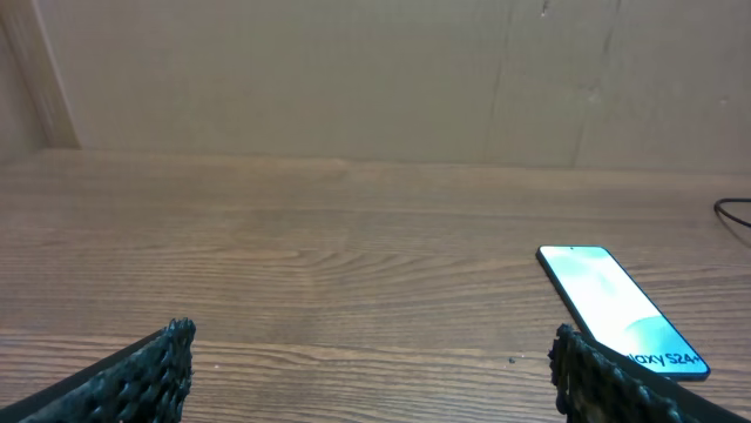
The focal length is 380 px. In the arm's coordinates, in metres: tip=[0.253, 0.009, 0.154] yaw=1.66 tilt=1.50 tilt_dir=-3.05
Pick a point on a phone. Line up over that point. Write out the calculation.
Phone: at (614, 310)
Going straight down, the gripper lands: below the image
Gap right in the image ~ 0.215 m
Gap up in the image ~ 0.179 m
Image right, in the arm's axes = (cos(yaw), sin(yaw)) = (cos(1.66), sin(1.66)) = (-0.089, 0.996)
Image up, in the arm's axes = (-sin(yaw), cos(yaw)) = (-0.996, -0.089)
Move = gap right * image right + gap up * image up = 0.215 * (-0.089, 0.996) + 0.179 * (-0.996, -0.089) = (-0.197, 0.198) m
New position = tip + move = (0.253, 0.009) + (-0.197, 0.198) = (0.056, 0.207) m
Length of the move = sqrt((-0.197)**2 + 0.198**2) = 0.279 m
Already lined up (within 0.02 m)? 0.279 >= 0.02, so no
